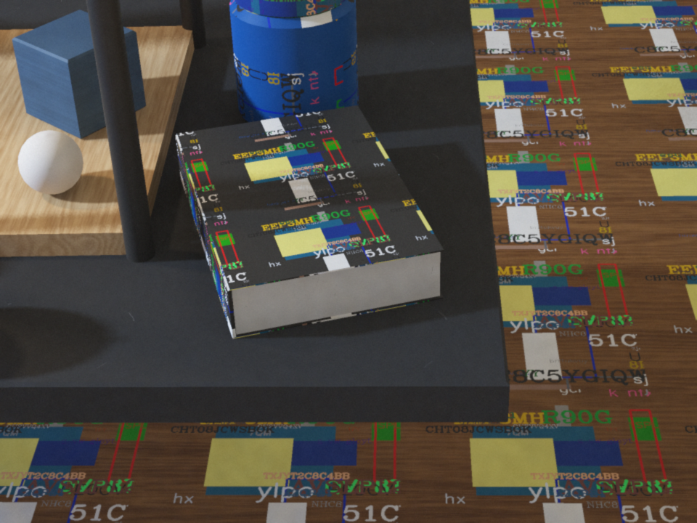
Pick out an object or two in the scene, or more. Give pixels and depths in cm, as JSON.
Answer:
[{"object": "block", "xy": [69, 74], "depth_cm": 87.9}]

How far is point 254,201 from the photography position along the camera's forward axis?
31.53 inches

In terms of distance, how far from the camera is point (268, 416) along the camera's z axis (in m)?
0.73

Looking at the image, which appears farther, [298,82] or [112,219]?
[298,82]

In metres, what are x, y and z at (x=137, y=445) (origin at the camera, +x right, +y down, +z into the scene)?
(-0.275, 0.240, 1.697)

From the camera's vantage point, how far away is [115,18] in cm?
72.1

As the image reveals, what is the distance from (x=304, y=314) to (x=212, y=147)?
162 mm

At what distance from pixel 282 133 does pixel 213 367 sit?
207 millimetres

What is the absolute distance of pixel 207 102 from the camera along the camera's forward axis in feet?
3.23

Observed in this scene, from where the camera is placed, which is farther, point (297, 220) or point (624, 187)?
point (624, 187)

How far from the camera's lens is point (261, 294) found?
0.74 metres

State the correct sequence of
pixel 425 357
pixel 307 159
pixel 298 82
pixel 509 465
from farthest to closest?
pixel 509 465 > pixel 298 82 > pixel 307 159 > pixel 425 357

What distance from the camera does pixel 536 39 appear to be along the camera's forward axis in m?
2.65

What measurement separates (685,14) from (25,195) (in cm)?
214.6

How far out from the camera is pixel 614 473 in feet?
5.34

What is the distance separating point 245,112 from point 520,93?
1587 mm

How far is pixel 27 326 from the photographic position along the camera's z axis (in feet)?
2.50

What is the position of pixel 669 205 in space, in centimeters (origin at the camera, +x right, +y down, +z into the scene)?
(52.6, -9.1, 212.7)
